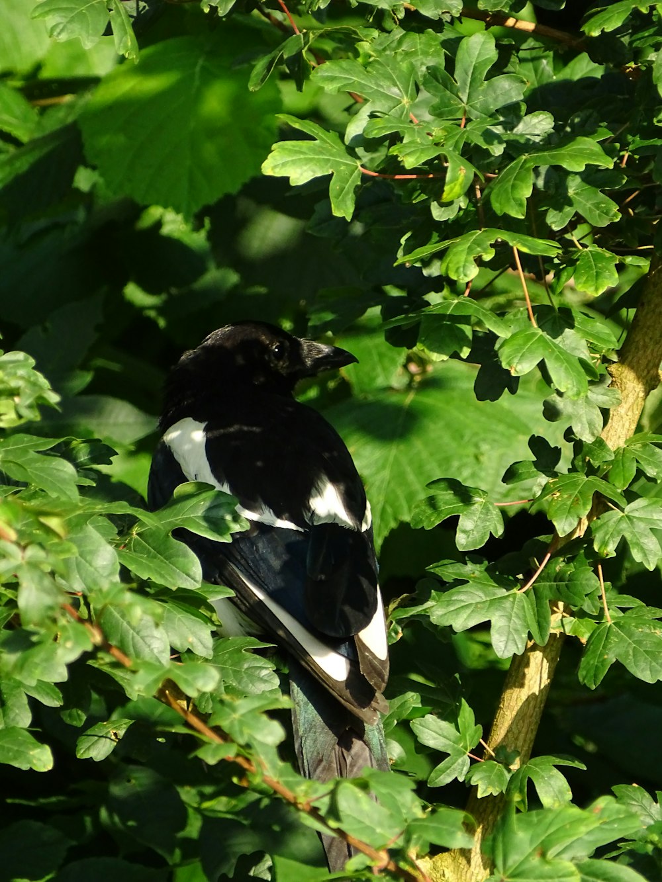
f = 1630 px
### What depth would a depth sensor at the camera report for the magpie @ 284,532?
It's about 106.6 cm away.

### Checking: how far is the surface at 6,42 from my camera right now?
Around 125.0 cm.

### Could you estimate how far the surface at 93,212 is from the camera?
132.8 cm from the camera.

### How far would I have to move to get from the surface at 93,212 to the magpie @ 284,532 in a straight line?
I get 39.5 cm.

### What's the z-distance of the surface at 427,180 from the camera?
Looks like 86.0 cm.

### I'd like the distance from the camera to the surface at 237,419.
Its depth is about 118.2 cm.

